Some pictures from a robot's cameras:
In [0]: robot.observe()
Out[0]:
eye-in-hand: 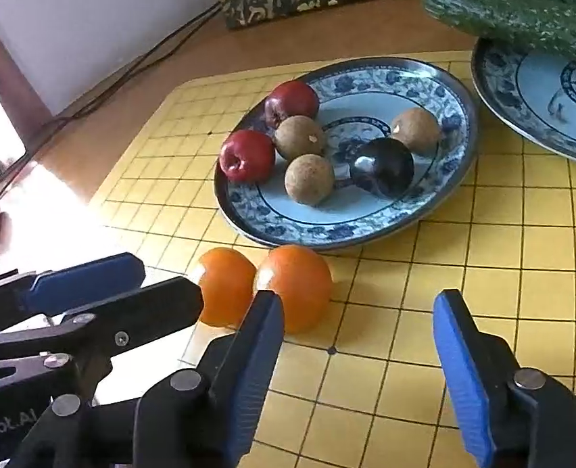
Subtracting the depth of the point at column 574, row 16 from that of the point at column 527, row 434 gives -4 in.
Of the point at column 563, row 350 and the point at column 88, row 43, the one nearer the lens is the point at column 563, row 350.
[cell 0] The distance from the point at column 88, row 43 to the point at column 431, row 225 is 20 in.
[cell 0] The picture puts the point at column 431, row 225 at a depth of 7 in.
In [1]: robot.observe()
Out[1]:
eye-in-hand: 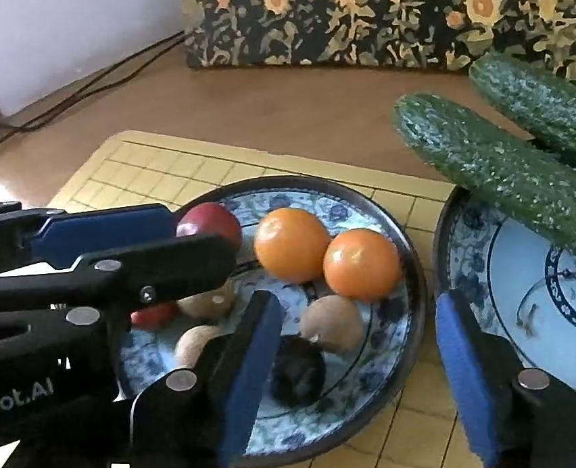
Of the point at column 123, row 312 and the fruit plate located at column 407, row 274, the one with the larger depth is the fruit plate located at column 407, row 274.
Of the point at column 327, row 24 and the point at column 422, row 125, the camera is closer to the point at column 422, row 125.
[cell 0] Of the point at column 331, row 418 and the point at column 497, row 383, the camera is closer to the point at column 497, row 383.
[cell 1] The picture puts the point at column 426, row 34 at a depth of 11 in.
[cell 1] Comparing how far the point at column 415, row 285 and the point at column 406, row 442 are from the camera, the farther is the point at column 415, row 285.
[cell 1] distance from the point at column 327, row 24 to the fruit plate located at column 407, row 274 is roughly 9 in
